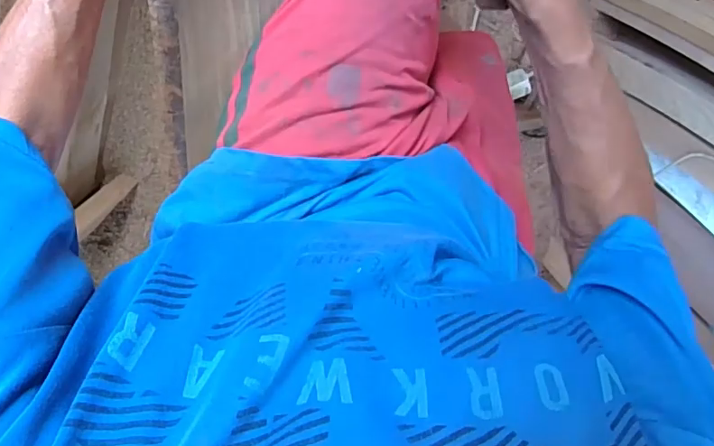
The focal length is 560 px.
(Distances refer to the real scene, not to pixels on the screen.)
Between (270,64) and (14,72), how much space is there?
8.81 inches

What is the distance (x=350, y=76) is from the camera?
1.482ft

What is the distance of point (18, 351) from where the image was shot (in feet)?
0.698

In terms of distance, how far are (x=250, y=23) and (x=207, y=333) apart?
1.042 feet

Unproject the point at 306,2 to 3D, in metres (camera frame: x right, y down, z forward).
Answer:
(-0.038, -0.189, 0.455)

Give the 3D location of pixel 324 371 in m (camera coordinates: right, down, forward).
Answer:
(-0.013, 0.073, 0.270)

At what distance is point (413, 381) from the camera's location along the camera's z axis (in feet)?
0.894

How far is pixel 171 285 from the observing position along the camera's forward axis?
0.289 meters

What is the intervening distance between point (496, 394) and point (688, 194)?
136.0 cm

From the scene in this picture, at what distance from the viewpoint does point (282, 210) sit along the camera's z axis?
0.458m

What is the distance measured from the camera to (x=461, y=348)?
0.963 feet

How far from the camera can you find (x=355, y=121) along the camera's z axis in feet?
1.511

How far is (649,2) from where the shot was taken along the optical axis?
1.093 metres

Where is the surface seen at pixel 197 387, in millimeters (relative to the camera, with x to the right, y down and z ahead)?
(-69, 78, 245)

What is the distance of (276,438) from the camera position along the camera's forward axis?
0.229 m

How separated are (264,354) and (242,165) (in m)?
0.236
